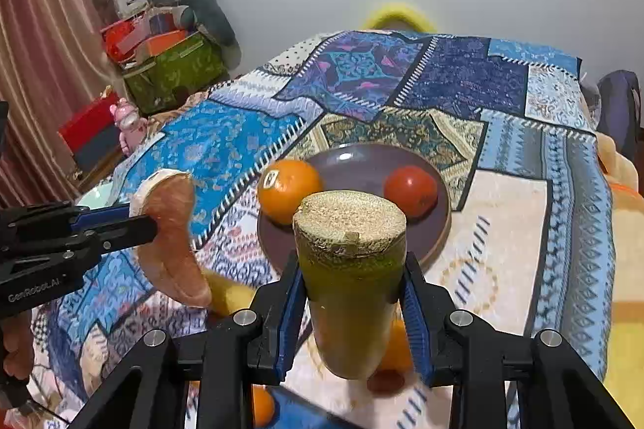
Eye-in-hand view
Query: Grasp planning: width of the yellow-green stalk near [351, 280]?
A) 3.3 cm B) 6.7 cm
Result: A
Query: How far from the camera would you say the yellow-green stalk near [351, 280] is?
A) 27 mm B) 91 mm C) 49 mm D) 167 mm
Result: B
